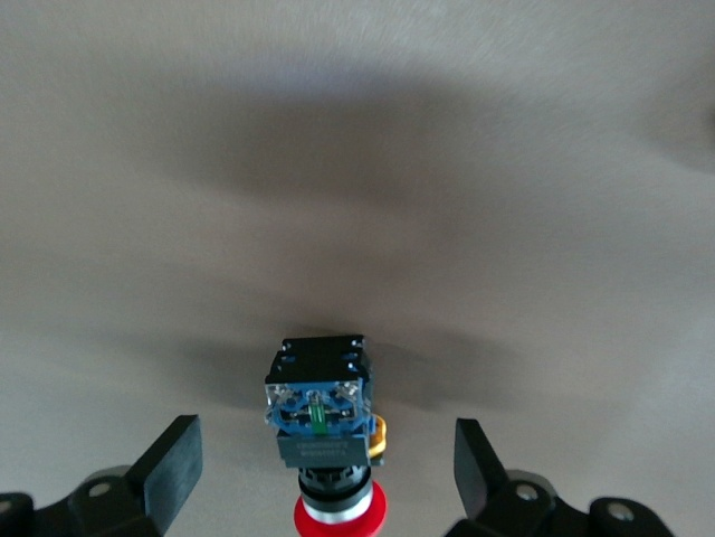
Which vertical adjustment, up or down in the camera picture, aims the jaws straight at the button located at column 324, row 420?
up
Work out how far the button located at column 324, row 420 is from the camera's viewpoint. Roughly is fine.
6 inches
